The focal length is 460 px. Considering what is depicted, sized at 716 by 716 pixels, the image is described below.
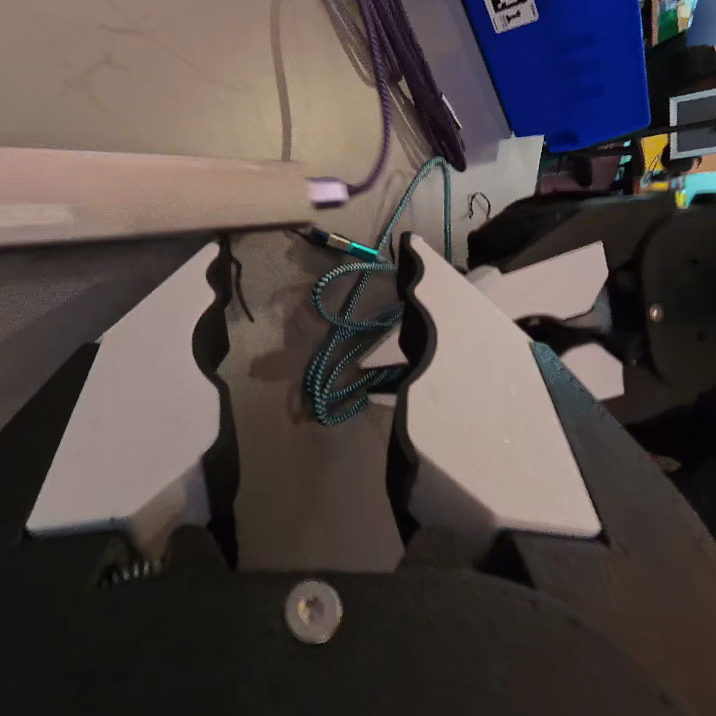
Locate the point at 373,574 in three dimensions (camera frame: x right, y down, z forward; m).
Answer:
(0.001, 0.024, 0.057)

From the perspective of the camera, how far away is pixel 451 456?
0.074 meters

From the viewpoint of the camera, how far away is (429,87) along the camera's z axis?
245mm

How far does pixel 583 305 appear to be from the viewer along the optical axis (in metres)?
0.185

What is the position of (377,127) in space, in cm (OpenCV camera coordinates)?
(0.9, -12.0, 22.4)

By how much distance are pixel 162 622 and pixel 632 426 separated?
44.3 centimetres

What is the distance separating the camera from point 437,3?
275mm

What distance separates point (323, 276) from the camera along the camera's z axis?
181 millimetres

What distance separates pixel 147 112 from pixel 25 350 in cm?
7.3

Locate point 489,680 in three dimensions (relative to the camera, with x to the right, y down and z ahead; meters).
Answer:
(0.012, 0.030, 0.051)

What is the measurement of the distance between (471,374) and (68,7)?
0.130m

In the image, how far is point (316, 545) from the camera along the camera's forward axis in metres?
0.203

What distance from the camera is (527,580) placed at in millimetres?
63

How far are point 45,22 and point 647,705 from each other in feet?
0.520

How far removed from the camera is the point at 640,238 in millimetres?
180

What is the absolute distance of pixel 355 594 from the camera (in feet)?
0.181
